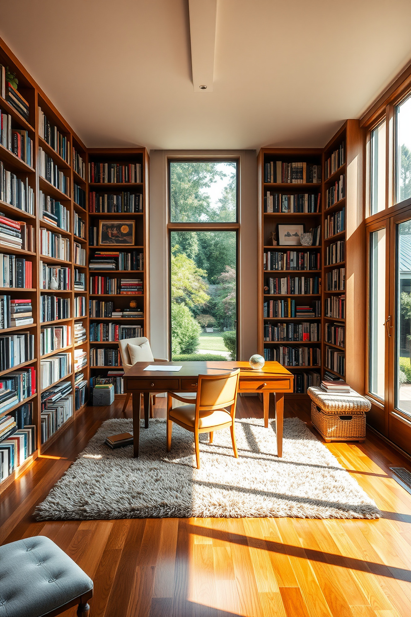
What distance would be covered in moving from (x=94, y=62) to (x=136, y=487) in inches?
137

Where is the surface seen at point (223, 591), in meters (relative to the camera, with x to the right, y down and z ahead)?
(0.09, 1.39, 1.81)

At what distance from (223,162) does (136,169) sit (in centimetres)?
127

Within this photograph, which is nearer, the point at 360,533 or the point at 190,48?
the point at 360,533

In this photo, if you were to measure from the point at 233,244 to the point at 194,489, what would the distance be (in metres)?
3.58

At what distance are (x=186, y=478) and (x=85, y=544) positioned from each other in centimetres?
88

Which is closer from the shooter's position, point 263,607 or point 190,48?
point 263,607

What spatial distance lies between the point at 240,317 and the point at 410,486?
3.02 meters

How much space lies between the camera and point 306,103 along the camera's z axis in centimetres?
384

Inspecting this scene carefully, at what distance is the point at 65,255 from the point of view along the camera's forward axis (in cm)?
420

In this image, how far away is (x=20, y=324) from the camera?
3025 millimetres

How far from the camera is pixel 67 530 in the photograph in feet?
7.47

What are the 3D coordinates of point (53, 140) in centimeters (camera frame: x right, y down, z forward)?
(-157, -173, 379)

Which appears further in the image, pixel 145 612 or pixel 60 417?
pixel 60 417

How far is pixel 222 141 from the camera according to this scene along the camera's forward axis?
4.83 meters

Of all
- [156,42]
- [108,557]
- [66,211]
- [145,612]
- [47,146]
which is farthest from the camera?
[66,211]

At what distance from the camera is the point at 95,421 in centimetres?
422

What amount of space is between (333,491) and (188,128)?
13.4ft

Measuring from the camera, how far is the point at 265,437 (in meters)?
3.65

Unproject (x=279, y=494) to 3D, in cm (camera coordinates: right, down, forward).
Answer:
(53, 133, 264)

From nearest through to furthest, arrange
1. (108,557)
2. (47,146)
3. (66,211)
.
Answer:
(108,557)
(47,146)
(66,211)

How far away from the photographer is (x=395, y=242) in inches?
138

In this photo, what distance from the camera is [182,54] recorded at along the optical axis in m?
3.03
